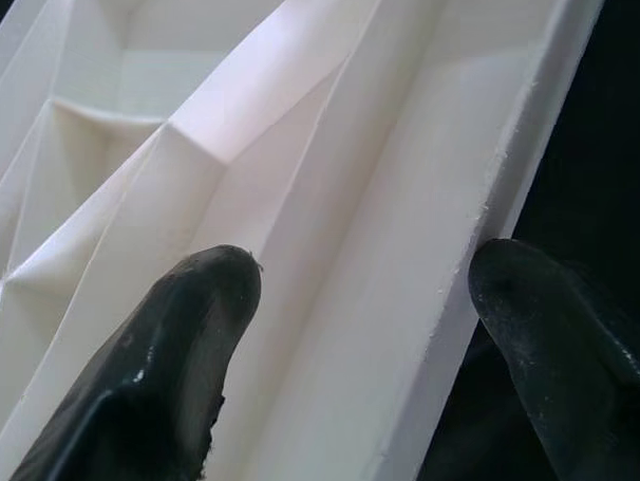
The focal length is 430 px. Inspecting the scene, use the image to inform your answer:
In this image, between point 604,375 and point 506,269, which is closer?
point 604,375

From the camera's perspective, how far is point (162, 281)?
0.07 meters

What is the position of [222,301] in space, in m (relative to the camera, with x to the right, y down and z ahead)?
(-0.018, 0.011, 0.078)

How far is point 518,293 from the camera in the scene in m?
0.08

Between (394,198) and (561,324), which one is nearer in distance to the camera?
(561,324)

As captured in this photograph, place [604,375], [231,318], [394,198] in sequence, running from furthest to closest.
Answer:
1. [394,198]
2. [231,318]
3. [604,375]

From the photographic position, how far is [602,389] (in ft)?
0.20

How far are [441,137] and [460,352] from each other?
64 millimetres

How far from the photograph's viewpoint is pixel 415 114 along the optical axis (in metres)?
0.14

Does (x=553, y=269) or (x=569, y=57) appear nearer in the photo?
(x=553, y=269)

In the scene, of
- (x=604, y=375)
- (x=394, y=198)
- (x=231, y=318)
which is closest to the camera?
(x=604, y=375)

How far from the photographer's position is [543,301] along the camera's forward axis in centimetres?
7.3

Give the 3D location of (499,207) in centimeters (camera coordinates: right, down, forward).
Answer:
(4.3, -0.8, 10.2)

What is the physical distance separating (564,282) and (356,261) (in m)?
0.07

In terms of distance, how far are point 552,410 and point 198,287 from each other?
0.06 meters

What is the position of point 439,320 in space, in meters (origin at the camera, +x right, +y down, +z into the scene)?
(0.027, 0.018, 0.098)

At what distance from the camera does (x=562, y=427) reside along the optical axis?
68 mm

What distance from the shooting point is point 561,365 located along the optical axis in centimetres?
6.7

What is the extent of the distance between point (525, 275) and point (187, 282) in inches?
2.39

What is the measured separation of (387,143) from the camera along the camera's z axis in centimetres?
14.5

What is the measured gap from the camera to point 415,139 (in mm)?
138

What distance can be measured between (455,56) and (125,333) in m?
0.13

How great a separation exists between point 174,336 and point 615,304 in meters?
0.07
